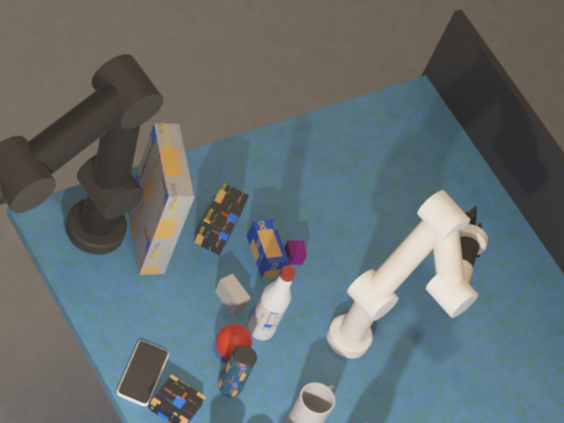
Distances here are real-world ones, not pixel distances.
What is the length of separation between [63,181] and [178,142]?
107.1 centimetres

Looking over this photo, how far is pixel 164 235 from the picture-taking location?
4038mm

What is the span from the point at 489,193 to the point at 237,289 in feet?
2.460

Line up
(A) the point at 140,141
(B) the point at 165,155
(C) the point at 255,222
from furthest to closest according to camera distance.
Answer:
(A) the point at 140,141, (C) the point at 255,222, (B) the point at 165,155

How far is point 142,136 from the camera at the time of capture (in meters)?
5.165

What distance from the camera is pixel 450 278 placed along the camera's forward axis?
3.944 m

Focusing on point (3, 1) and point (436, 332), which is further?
point (3, 1)

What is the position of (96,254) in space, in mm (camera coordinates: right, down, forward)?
(-403, 93, 4146)

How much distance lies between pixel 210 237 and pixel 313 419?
50.1cm

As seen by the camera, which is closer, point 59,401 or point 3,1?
point 59,401

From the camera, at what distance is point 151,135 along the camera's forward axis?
4032 millimetres

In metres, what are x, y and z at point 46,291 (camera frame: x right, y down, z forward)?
(-0.595, 0.202, 4.806)

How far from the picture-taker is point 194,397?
3965 millimetres

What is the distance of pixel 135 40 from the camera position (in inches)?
210.61

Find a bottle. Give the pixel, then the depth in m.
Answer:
[272, 305], 4.029 m

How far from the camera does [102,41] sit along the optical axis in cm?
531.7

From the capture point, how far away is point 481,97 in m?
4.536

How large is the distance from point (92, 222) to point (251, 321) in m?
0.405
